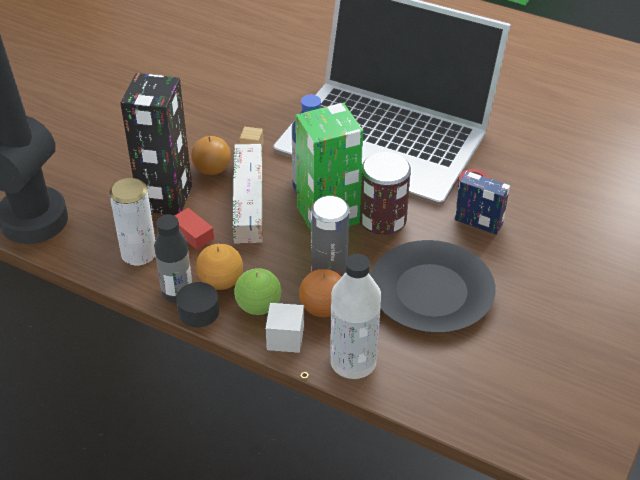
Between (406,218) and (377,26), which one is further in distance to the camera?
(377,26)

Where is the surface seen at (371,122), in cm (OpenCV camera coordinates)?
(8.8, -20.1, 172.3)

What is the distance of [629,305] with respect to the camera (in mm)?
1444

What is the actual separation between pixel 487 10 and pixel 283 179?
0.65 metres

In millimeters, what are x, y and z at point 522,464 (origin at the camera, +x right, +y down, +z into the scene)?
(253, 280, 1254)

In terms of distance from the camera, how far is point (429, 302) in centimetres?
144.1

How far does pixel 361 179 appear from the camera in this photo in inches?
59.09

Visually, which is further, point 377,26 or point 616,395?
point 377,26

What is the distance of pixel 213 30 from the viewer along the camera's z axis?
1.95 m

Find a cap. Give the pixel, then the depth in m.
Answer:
[197,304], 1.400 m

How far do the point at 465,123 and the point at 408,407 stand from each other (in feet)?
1.96

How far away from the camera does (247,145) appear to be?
163.8 centimetres

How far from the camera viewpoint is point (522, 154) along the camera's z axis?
1.68 meters

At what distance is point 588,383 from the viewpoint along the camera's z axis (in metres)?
1.34

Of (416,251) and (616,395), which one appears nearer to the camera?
(616,395)

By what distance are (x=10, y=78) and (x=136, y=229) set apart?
269 mm

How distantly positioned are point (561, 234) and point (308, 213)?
0.39 meters

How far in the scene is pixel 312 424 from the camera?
2.39m
